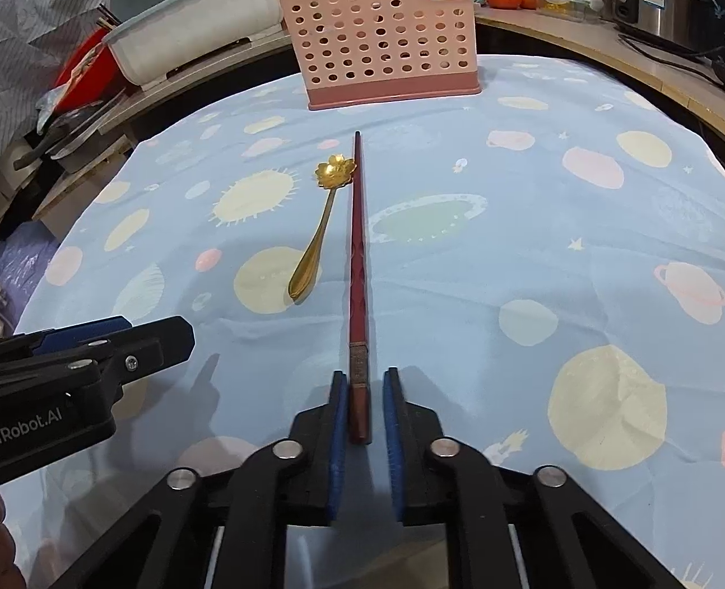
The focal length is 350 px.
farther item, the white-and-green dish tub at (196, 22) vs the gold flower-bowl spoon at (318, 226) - The white-and-green dish tub
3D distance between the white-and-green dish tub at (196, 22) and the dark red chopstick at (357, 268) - 0.69 meters
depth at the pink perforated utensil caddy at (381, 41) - 0.26 meters
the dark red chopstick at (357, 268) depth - 0.16 meters
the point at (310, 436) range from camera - 0.09 meters
